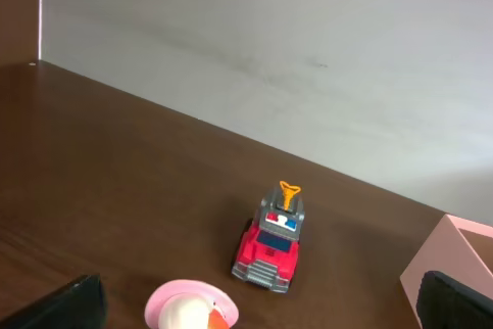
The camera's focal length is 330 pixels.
(1) Let's figure out how wide the toy at pixel (264,265) is.
Solution: 5.4 cm
(2) I'd like the distance from the camera to the toy at pixel (264,265).
Solution: 30.7 cm
(3) How much does the toy at pixel (264,265) measure along its longest side?
Solution: 10.8 cm
